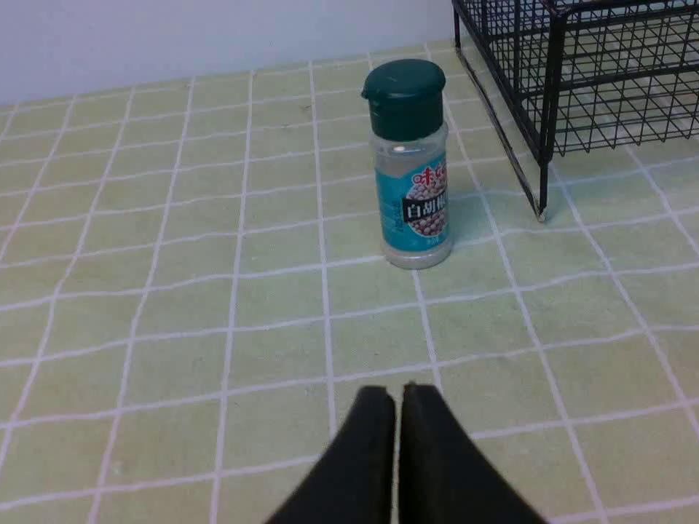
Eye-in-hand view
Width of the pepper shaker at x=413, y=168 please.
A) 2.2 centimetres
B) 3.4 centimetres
B
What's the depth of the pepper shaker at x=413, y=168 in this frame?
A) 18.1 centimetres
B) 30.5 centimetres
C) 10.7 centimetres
B
